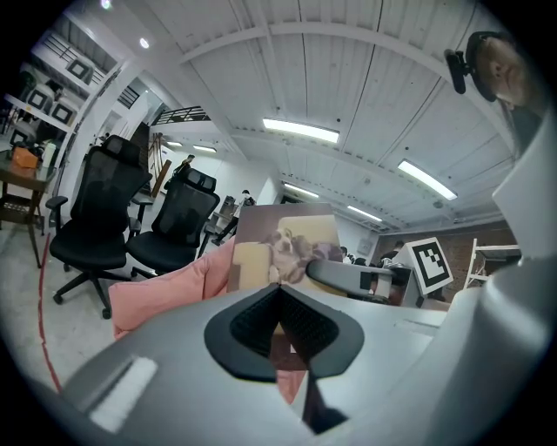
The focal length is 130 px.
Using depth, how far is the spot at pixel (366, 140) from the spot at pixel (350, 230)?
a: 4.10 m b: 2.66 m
a: 4.10 m
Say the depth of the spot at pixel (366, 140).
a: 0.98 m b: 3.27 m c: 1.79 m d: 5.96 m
c: 1.79 m
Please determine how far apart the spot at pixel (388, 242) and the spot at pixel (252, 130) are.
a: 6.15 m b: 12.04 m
a: 6.15 m
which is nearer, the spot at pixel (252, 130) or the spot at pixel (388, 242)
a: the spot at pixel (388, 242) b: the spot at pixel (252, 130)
b: the spot at pixel (252, 130)
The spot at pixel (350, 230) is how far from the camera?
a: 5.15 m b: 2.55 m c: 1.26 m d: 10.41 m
a: 5.15 m
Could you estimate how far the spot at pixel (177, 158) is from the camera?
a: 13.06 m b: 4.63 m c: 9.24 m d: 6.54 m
b: 4.63 m
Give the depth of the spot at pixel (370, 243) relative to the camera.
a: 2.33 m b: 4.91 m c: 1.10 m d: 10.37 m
b: 4.91 m
